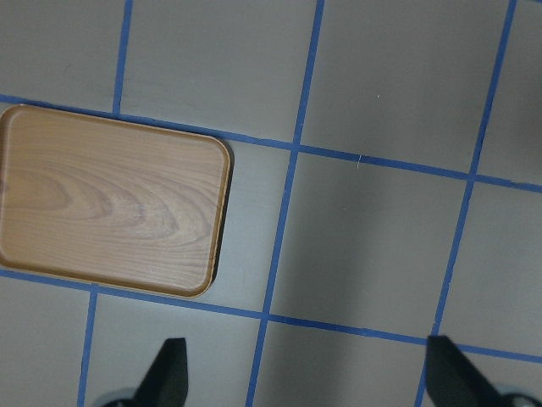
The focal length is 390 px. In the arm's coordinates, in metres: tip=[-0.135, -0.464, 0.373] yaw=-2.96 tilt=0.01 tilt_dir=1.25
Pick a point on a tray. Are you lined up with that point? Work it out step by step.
Tray: at (110, 198)
Going straight down, the gripper lands at: (283, 215)
Gap right in the image ≈ -0.234 m
Gap up in the image ≈ 0.026 m
Image right, in the arm's axes = (cos(yaw), sin(yaw)) = (cos(-2.96), sin(-2.96)) = (-0.984, -0.181)
Image up, in the arm's axes = (-sin(yaw), cos(yaw)) = (0.181, -0.984)
Move = gap right × image right + gap up × image up = -0.234 × (-0.984, -0.181) + 0.026 × (0.181, -0.984) = (0.235, 0.017) m
Goal = tip + move = (-0.135, -0.464) + (0.235, 0.017) = (0.100, -0.447) m
Length of the move = √(0.235² + 0.017²) = 0.236 m
Lined up (within 0.02 m)? 0.236 ≥ 0.02, so no
